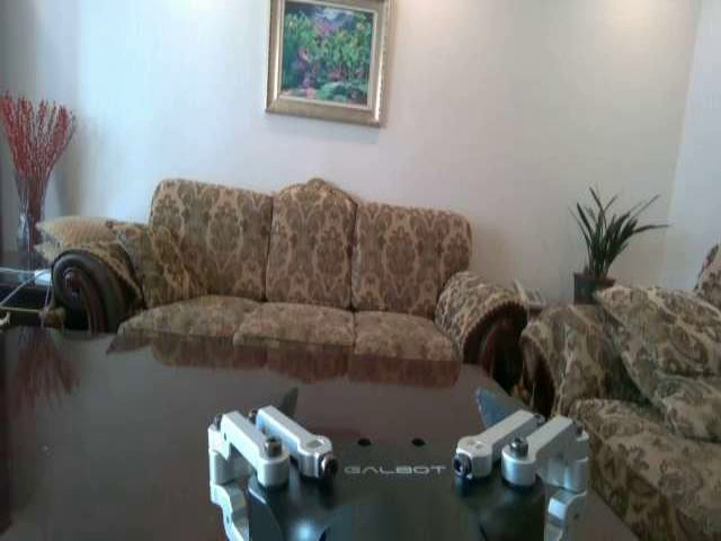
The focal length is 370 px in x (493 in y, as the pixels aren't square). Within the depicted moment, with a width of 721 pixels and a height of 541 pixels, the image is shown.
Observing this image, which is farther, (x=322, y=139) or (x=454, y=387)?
(x=322, y=139)

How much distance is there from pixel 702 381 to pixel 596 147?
73.30 inches

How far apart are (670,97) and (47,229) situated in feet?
14.013

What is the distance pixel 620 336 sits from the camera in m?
1.489

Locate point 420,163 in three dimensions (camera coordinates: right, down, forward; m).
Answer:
(0.416, -0.611, 2.664)

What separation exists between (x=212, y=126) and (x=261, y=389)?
1.980 metres

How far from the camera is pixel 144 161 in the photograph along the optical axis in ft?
8.455

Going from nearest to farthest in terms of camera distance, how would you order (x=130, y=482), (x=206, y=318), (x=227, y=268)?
1. (x=130, y=482)
2. (x=206, y=318)
3. (x=227, y=268)

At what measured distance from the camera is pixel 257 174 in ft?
8.607

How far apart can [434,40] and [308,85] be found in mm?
927

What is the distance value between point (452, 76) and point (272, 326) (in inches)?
73.14

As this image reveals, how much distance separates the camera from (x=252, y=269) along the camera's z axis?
2.326m

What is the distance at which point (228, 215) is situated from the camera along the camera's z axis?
2.336 meters

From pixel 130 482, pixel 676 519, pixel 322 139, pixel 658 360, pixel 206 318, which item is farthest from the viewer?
pixel 322 139

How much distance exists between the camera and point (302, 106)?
258.9 centimetres

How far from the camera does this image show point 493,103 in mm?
2653

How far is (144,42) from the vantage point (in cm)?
251.5

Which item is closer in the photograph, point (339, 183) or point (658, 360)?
point (658, 360)

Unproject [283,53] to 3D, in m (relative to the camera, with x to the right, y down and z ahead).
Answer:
(-0.557, -1.161, 2.544)

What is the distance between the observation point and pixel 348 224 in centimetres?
240.3

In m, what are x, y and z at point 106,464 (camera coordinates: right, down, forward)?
(-0.504, 0.278, 0.713)

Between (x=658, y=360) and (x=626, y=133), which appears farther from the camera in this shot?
(x=626, y=133)

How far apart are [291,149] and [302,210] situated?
17.69 inches
